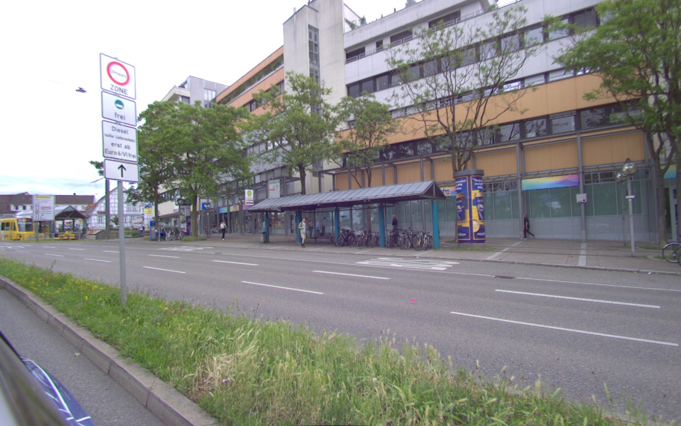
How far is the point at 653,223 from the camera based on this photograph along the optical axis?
21.1m

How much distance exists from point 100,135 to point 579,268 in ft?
48.1

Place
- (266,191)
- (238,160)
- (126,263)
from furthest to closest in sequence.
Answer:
(266,191)
(238,160)
(126,263)

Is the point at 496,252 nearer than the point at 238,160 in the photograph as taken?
Yes

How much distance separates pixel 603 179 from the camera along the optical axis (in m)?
21.5

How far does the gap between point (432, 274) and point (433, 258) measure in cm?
419

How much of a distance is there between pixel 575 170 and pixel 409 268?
16869 mm

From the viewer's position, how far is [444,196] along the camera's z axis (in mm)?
20952

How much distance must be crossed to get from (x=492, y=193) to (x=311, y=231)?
1447 centimetres

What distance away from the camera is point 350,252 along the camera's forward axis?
2058cm

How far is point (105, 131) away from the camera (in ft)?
18.7

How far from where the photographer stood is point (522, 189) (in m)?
23.2

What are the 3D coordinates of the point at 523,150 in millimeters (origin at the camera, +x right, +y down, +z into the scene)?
(13473, -4232, 25292)

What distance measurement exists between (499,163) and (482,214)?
30.7 feet

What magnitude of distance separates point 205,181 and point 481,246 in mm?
23036

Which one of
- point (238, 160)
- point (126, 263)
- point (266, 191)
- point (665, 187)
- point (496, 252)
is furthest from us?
point (266, 191)

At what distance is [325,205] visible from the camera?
21.5 meters

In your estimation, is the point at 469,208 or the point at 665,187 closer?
the point at 469,208

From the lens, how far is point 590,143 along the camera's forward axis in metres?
23.1

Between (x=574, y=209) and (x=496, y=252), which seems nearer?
(x=496, y=252)

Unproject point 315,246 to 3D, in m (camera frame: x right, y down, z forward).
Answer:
(-1.38, 2.35, 24.73)

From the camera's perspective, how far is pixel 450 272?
1295 centimetres

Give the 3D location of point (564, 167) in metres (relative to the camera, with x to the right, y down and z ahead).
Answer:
(15.49, -2.93, 23.89)
